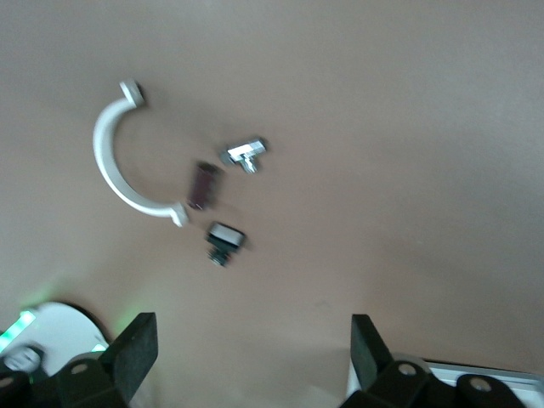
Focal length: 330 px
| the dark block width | 1.5 inches |
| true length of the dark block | 2.5 inches |
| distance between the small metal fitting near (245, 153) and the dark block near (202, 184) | 2.9 inches |
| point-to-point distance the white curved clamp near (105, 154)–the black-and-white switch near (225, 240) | 8.1 inches |
